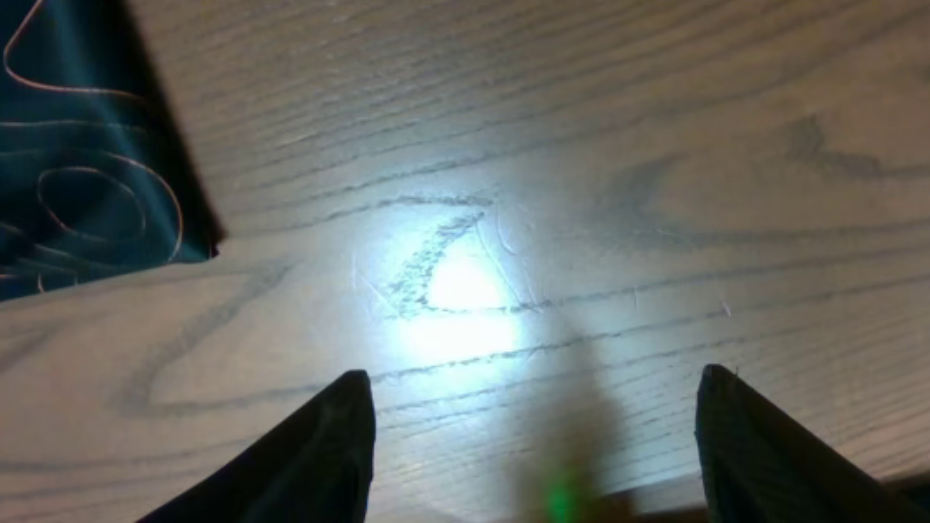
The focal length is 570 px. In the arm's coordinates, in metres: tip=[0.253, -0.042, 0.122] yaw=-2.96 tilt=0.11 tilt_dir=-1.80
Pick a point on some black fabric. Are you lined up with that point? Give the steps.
Black fabric: at (91, 214)
Where the gripper would land: (517, 185)
Error right in the image ≈ -0.168 m
Error up in the image ≈ -0.011 m
Image right, in the arm's axes = (cos(yaw), sin(yaw)) = (cos(-2.96), sin(-2.96)) = (-0.984, -0.181)
Image up, in the arm's axes = (-sin(yaw), cos(yaw)) = (0.181, -0.984)
Move = error right * image right + error up * image up = -0.168 * (-0.984, -0.181) + (-0.011) * (0.181, -0.984) = (0.163, 0.041) m
Goal = tip + move = (0.253, -0.042) + (0.163, 0.041) = (0.416, -0.001) m
Length of the move = sqrt(0.163^2 + 0.041^2) = 0.168 m
Lined up (within 0.02 m)? 0.168 >= 0.02, so no
